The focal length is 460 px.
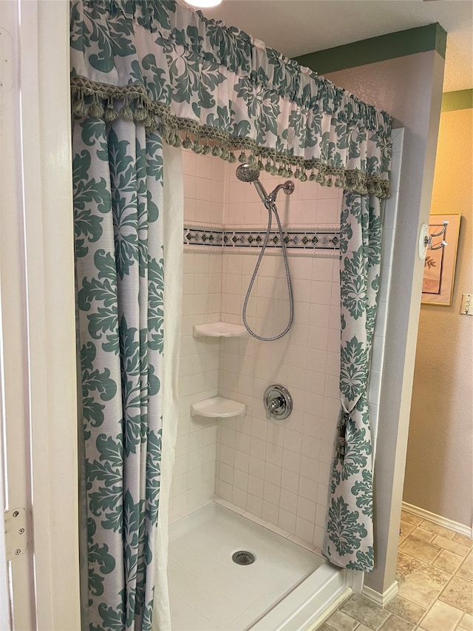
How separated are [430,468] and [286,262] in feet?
5.37

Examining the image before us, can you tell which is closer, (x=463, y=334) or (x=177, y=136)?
(x=177, y=136)

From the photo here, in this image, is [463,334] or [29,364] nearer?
[29,364]

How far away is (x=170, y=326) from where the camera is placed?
1.23 metres

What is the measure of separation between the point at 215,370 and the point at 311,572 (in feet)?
3.74

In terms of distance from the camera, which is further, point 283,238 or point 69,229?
point 283,238

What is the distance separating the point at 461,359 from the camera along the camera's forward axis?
8.86 feet

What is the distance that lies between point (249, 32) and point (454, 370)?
214 cm

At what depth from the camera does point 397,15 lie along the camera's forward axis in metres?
1.82

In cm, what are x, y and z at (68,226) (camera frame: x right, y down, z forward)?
(-27, -14, 74)

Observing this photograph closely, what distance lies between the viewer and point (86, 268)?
3.22 ft

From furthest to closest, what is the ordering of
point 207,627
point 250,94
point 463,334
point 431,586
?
point 463,334, point 431,586, point 207,627, point 250,94

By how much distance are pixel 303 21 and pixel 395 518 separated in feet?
7.34

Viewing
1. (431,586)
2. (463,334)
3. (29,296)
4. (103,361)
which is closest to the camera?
(29,296)

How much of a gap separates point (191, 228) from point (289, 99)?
3.59ft

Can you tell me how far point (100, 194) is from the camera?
3.18 feet

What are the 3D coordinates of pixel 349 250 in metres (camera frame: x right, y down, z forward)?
(0.46, -0.27, 1.89)

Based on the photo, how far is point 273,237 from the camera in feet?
7.88

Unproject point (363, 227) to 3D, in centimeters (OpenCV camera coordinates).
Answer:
(53, -36, 189)

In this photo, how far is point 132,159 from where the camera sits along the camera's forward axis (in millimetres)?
1020

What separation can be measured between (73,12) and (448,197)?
237cm

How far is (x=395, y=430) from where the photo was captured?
2.05m

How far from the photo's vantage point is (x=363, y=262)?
6.24 feet
